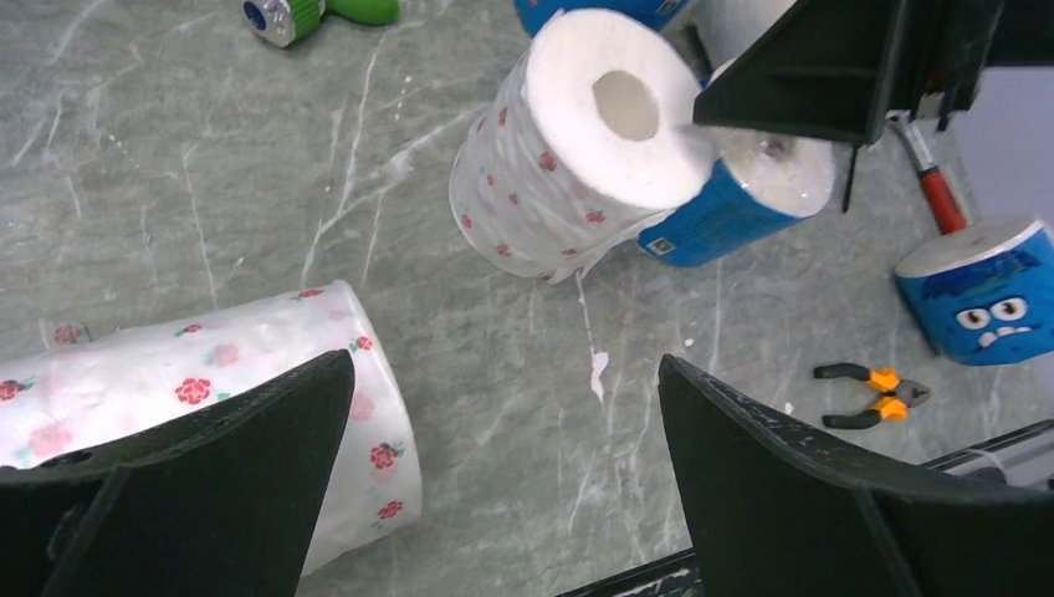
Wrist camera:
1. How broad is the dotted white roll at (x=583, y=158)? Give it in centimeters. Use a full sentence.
The dotted white roll at (x=583, y=158) is approximately 9.9 cm in width.
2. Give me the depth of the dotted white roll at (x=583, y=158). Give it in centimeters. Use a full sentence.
From where the picture was taken, the dotted white roll at (x=583, y=158) is about 23.9 cm away.
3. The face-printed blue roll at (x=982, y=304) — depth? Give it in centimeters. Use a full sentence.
Measured from the camera, the face-printed blue roll at (x=982, y=304) is 45.7 cm away.
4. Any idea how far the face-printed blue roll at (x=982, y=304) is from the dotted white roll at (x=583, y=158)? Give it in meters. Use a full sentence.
The distance separating the face-printed blue roll at (x=982, y=304) and the dotted white roll at (x=583, y=158) is roughly 0.433 m.
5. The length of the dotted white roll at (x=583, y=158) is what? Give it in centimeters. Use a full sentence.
The maximum extent of the dotted white roll at (x=583, y=158) is roughly 15.3 cm.
